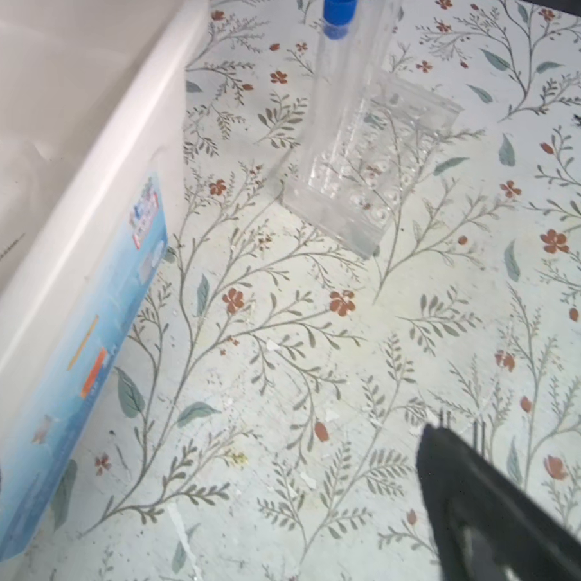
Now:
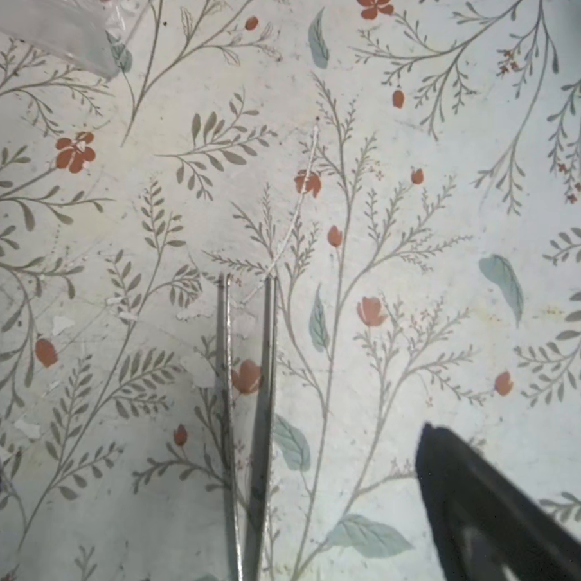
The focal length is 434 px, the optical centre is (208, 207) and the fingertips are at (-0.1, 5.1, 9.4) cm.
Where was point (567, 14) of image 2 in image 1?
out of view
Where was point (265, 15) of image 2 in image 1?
[472, 236]
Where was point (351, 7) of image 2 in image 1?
[536, 241]
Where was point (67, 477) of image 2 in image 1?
[334, 522]
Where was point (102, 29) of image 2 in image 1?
[362, 226]
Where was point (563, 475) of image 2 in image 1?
out of view
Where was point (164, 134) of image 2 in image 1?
[401, 303]
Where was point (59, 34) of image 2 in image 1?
[334, 224]
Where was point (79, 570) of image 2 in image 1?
out of view
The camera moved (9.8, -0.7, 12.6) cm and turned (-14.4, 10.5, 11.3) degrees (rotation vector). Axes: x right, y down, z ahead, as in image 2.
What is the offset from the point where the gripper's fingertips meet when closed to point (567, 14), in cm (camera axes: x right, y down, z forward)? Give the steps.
In image 1: out of view, so can't triangulate
Depth by eye ≈ 22.0 cm
Right of the camera ≈ 18.2 cm
Down from the camera ≈ -9.2 cm
Offset = (right, down, depth) - fingertips = (18.2, -9.2, 22.0) - (-0.1, 5.1, 9.4) = (18.3, -14.3, 12.6) cm
Between the fingers? no
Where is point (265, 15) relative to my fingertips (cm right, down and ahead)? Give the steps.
In image 1: (472, 236)
Lens distortion: small
Without the rotation = (472, 236) rotated by (14.4, -10.5, -11.3) degrees = (369, 86)
Shift in x = 369 - 265 = 104 px
Pixels from centre = 369 - 208 = 161 px
Depth = (focal length · move right - pixels from centre · move ahead) / shift = (434 · 9.8 - 161 · 12.6) / 104 = (4253.2 - 2028.6) / 104 = 2224.6 / 104 = 21.4 cm
Right of the camera ≈ 2.8 cm
Down from the camera ≈ -8.8 cm
Offset = (right, down, depth) - fingertips = (2.8, -8.8, 21.4) - (-0.1, 5.1, 9.4) = (2.9, -13.9, 12.0) cm
Between the fingers? no
